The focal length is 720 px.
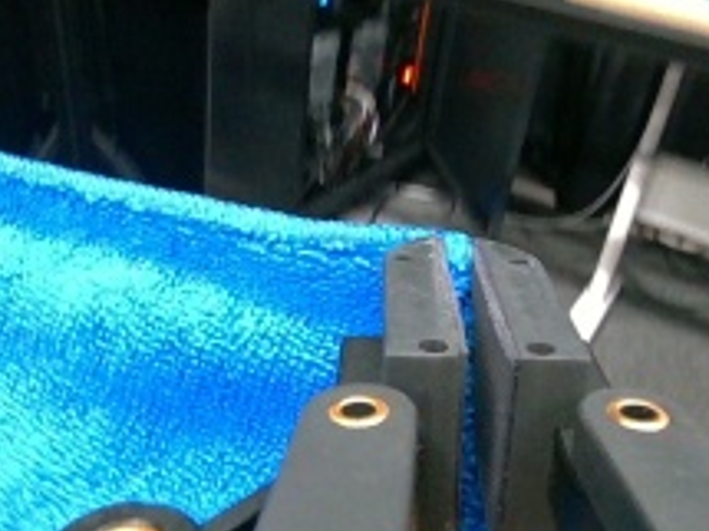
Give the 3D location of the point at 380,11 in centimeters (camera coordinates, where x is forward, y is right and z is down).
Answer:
(184.1, 7.0, -65.0)

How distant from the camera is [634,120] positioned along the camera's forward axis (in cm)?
174.1

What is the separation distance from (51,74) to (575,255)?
126.0cm

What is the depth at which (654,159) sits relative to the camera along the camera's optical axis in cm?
140.5

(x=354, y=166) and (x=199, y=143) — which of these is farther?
(x=354, y=166)

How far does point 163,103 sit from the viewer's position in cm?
145.0

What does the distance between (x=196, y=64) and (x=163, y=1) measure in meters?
0.121

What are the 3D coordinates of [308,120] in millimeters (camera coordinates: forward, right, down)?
(1618, -101, -324)

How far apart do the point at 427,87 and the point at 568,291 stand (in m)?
0.686

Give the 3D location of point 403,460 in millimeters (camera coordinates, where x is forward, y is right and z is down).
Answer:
(64, 5, 18)

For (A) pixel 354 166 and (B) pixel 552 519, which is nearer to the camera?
(B) pixel 552 519

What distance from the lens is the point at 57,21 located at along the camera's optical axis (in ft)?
4.418

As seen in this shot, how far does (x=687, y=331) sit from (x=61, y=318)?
5.324ft

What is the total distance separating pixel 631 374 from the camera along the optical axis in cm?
144.1

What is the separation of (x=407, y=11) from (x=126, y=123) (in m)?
0.789

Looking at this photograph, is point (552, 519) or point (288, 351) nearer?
point (552, 519)

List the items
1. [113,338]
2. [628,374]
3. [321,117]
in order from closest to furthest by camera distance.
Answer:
[113,338], [628,374], [321,117]

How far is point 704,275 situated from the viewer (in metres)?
1.777

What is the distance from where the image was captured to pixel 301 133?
1544 millimetres

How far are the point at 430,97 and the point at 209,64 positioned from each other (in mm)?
771

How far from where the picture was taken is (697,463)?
0.062 m

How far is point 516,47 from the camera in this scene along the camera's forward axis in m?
1.432

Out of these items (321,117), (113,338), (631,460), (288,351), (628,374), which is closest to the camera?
(631,460)
